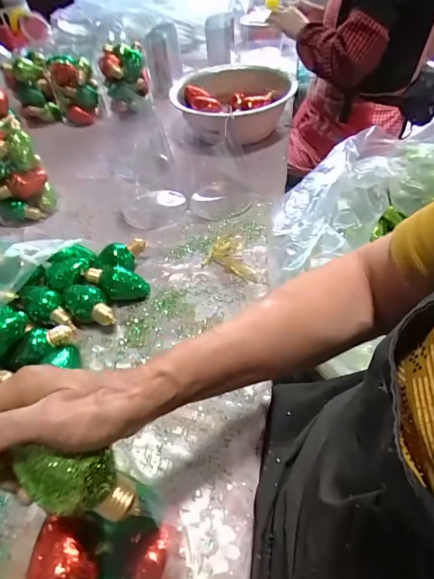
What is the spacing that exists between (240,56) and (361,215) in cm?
95.8

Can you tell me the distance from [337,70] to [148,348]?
2.568 feet

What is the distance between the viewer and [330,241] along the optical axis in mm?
557

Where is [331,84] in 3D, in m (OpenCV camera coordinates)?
(0.296, -0.530, 0.966)

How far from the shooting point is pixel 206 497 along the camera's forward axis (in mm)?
388

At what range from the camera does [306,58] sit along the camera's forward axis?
891 mm

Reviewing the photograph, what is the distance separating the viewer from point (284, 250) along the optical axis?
537 millimetres

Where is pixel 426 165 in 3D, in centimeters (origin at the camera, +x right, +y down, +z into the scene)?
(39.8, -23.5, 70.6)

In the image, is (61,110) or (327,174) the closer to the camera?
(327,174)

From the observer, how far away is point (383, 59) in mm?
861

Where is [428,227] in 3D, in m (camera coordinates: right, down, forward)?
(0.139, -0.040, 0.244)

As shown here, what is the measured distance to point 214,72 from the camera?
0.949m

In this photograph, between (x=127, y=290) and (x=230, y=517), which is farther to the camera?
(x=127, y=290)

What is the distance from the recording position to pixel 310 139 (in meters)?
1.027

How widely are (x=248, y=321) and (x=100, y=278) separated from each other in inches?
13.42

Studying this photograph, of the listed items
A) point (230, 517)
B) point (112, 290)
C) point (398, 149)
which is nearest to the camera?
point (230, 517)

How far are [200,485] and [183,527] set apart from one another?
1.62 inches

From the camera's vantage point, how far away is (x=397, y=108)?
98.4 cm

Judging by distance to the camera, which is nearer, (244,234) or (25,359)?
(25,359)

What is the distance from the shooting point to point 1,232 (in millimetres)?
733

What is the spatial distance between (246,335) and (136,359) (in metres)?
0.274

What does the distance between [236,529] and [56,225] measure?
1.987ft

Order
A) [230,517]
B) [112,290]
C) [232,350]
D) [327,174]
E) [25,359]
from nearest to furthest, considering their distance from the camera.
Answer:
[232,350] → [230,517] → [25,359] → [112,290] → [327,174]
